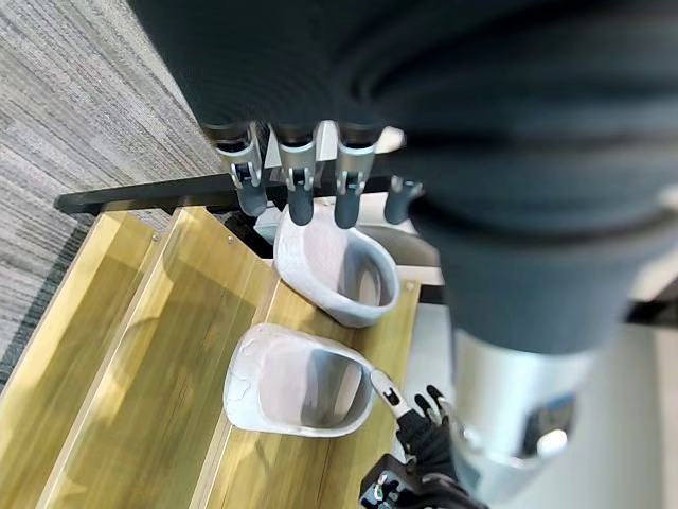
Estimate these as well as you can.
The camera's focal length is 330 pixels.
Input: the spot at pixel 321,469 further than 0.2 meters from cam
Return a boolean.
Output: true
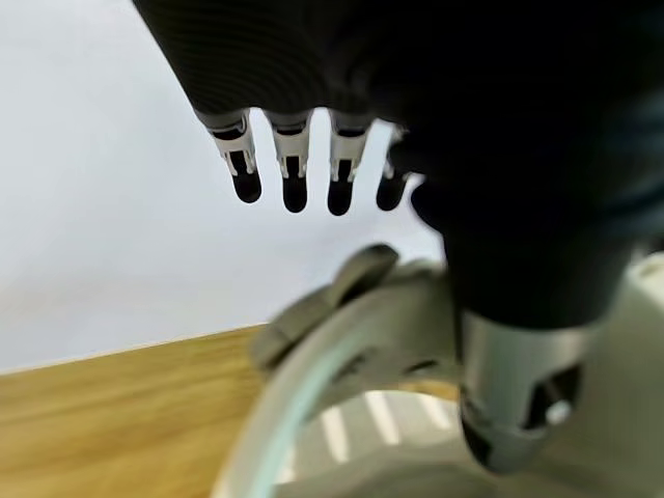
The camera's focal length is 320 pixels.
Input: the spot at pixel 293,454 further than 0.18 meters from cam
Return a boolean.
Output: false
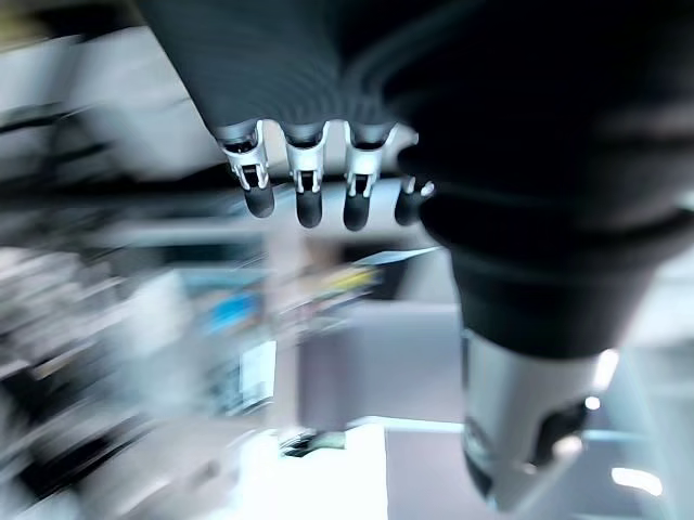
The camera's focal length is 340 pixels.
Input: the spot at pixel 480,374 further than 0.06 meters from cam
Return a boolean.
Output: true
